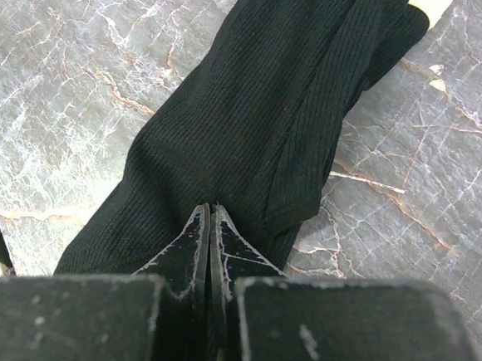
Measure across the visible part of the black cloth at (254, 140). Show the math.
Real size ≈ 7.8 cm
Opposite edges: (175, 91), (324, 184)
Size in the image = √((324 - 175)² + (184 - 91)²) = 176 px
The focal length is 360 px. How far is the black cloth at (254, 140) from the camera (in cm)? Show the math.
Distance = focal length · real size / size in the image = 360 · 7.8 / 176 = 16.0 cm
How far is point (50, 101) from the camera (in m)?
0.183
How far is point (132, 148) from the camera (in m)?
0.160
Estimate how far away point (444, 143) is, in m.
0.147
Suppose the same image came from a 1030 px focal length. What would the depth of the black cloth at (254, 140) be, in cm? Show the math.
Distance = focal length · real size / size in the image = 1030 · 7.8 / 176 = 45.6 cm
